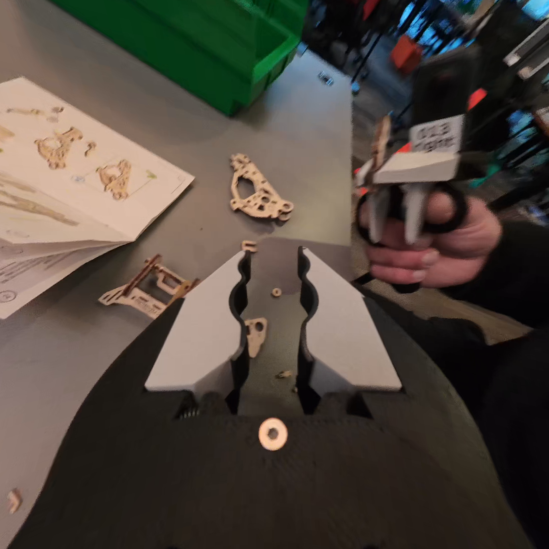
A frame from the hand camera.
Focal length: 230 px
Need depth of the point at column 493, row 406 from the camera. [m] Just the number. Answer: 0.173
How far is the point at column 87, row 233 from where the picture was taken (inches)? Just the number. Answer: 5.7
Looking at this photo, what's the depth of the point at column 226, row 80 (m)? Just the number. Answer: 0.255
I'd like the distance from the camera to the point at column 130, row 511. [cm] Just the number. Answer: 4.0
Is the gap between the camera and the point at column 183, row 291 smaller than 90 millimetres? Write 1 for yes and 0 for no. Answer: 0
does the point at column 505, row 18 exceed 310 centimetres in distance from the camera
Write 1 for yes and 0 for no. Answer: 0
